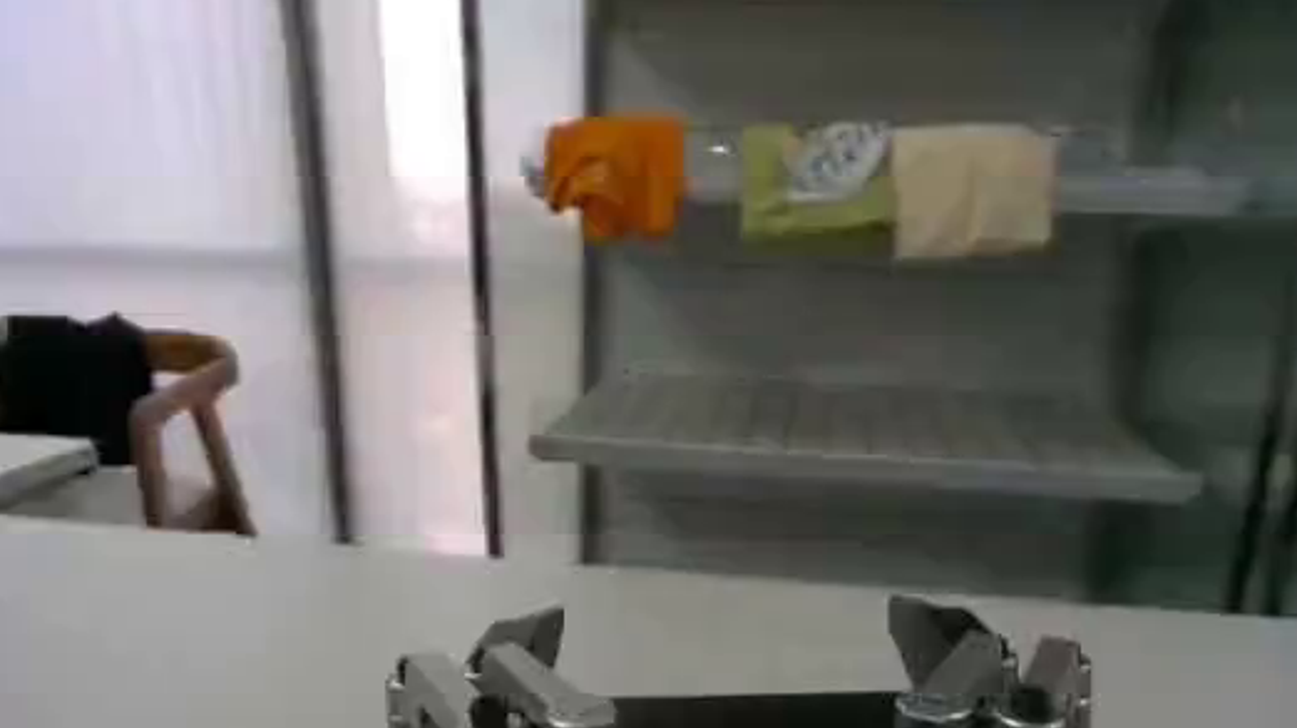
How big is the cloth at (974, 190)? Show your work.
Real span ≈ 18.5 cm
Opposite edges: (898, 193), (1052, 188)
Span in the image = √((1052 - 898)² + (193 - 188)²) = 154 px
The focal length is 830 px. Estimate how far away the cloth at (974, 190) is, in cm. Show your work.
Depth = focal length · real span / span in the image = 830 · 18.5 / 154 = 99.7 cm
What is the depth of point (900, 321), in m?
1.426
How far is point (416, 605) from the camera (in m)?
0.551
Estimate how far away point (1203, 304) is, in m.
1.245
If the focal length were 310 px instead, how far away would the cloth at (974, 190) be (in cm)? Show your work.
Depth = focal length · real span / span in the image = 310 · 18.5 / 154 = 37.2 cm
